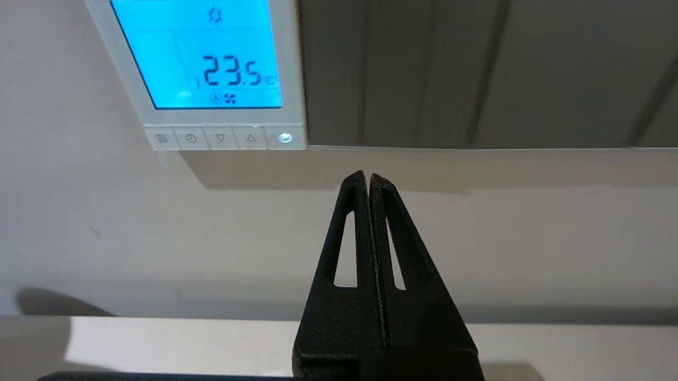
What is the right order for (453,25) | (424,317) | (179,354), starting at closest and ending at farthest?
(424,317)
(453,25)
(179,354)

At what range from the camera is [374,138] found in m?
0.18

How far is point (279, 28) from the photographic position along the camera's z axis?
146 millimetres

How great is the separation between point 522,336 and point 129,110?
1.094 feet

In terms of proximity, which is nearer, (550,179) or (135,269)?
(550,179)

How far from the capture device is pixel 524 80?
0.16 meters

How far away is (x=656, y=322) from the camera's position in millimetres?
334

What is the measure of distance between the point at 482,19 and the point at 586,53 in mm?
51

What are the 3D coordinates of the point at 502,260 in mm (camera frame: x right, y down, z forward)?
(132, 53, 279)

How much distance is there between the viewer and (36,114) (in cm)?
19.7

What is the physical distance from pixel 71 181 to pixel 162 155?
0.244 feet

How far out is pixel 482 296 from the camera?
31.5cm

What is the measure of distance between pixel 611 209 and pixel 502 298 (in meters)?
0.12

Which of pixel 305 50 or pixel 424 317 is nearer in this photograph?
pixel 424 317

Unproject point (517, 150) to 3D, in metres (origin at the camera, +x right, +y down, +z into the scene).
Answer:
(0.095, -0.025, 0.185)

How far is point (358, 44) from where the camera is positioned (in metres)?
0.15

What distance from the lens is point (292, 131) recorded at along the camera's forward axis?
0.588ft

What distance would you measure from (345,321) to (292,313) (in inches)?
11.46

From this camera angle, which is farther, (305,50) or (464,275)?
(464,275)

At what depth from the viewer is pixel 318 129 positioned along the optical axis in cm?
18.2

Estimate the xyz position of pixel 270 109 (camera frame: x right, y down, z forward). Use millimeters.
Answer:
(-34, -43, 172)

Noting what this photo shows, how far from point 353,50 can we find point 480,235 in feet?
0.56

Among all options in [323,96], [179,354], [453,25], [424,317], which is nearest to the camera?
[424,317]
